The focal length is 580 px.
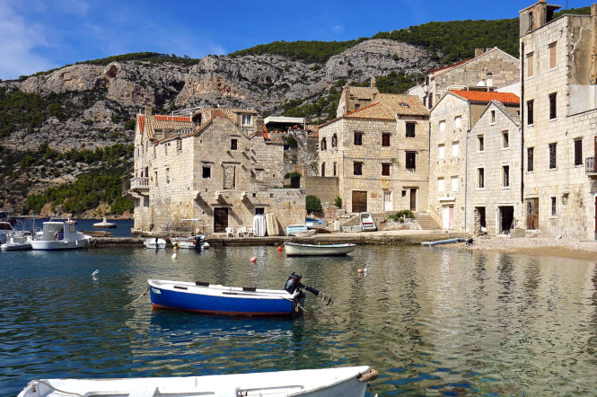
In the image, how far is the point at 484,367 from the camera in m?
11.3

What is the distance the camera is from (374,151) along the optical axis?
55.3m

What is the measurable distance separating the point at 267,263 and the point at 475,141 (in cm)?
2312

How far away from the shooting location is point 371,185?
182 ft

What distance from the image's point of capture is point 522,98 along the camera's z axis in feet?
139

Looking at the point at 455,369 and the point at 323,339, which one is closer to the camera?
the point at 455,369

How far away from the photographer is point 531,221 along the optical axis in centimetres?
4168

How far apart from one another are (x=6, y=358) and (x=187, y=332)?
4.31m

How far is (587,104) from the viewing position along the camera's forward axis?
3745cm

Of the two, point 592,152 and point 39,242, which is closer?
point 592,152

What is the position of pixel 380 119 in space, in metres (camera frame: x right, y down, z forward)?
(7.86, -7.51, 55.51)

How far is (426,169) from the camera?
55.4 metres

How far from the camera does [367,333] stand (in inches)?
580

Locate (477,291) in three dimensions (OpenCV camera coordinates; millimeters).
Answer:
(6684, 3473, 21046)

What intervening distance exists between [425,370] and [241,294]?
7.84 metres

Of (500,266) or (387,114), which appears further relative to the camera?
(387,114)

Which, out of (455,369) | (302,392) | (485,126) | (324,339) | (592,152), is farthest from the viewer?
(485,126)

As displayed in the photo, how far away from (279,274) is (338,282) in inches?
172

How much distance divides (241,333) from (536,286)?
479 inches

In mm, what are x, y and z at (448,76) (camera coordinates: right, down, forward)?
(14542, -11791, 55720)

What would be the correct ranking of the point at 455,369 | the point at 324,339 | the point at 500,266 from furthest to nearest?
the point at 500,266, the point at 324,339, the point at 455,369

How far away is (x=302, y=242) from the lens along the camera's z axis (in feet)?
145

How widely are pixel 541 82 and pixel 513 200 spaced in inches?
359
